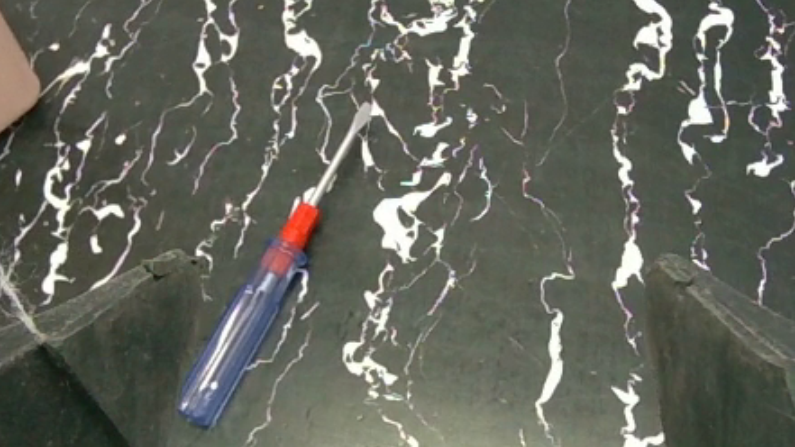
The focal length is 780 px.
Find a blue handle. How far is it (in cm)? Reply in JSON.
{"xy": [215, 377], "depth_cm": 36.8}
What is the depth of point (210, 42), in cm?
49.1
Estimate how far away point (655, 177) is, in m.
0.438
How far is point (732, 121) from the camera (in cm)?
45.7
